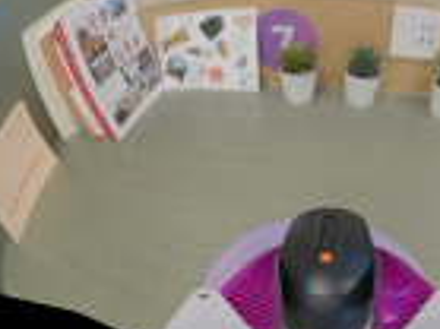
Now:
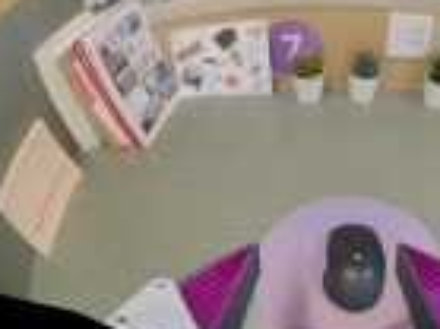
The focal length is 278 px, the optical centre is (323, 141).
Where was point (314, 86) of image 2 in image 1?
[305, 85]
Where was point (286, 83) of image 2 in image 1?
[274, 80]
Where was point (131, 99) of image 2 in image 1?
[106, 87]
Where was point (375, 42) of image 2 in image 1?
[377, 39]
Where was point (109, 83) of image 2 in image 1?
[83, 68]
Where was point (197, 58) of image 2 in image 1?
[182, 47]
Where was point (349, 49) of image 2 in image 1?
[348, 44]
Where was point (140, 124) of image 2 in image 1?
[114, 115]
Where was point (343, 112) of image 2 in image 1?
[335, 116]
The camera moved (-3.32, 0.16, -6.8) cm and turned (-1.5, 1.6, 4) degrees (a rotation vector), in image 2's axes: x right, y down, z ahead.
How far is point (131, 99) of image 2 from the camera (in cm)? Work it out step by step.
In image 1: (106, 87)
Lens distortion: too large to triangulate
Depth by eye ≈ 40.2 cm
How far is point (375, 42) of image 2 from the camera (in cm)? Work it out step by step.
In image 1: (377, 39)
Lens distortion: too large to triangulate
Depth by eye ≈ 50.0 cm
